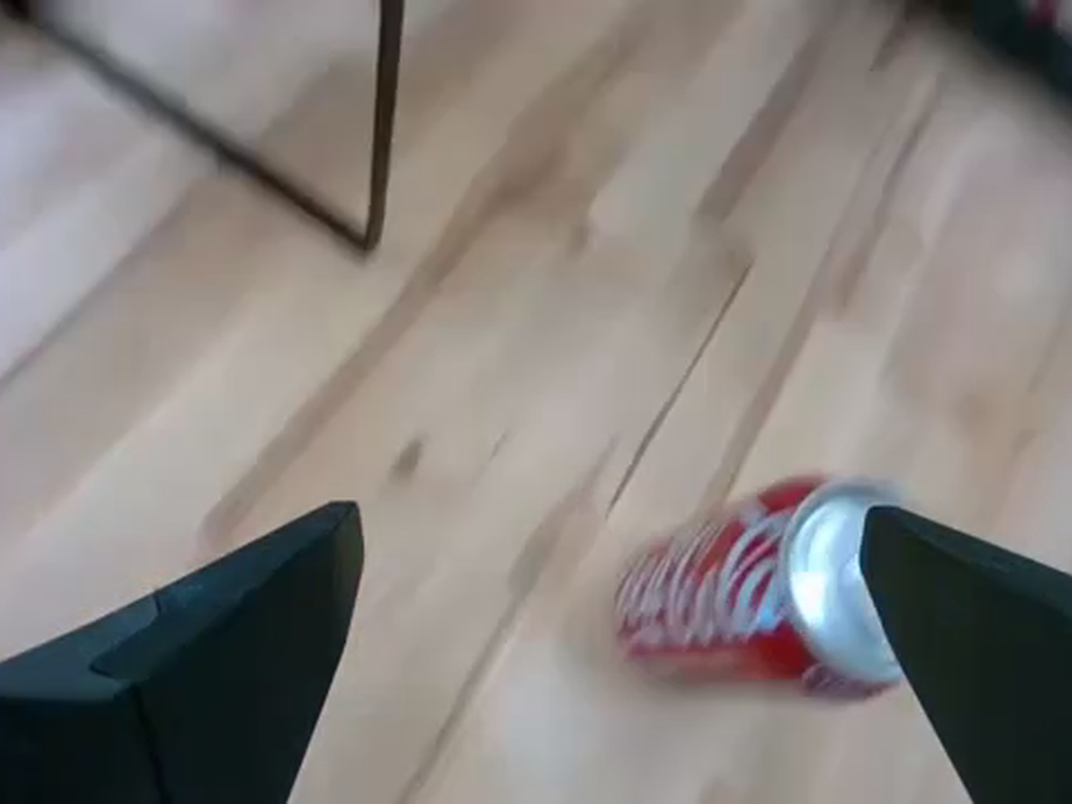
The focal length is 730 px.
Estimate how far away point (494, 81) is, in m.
0.389
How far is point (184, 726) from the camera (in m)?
0.062
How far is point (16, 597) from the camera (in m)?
0.265
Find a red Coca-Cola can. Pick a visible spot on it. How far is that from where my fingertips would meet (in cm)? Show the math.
Where the fingertips would meet: pixel (616, 536), depth ≈ 11.0 cm
Red Coca-Cola can: pixel (744, 599), depth ≈ 20.4 cm
Forward = object depth - fingertip depth = 20.4 - 11.0 = 9.4 cm
Right of the fingertips ≈ 4.5 cm
Down from the fingertips ≈ 3.5 cm
Distance = sqrt(forward^2 + right^2 + down^2) = sqrt(9.4^2 + 4.5^2 + 3.5^2) = 11.0 cm
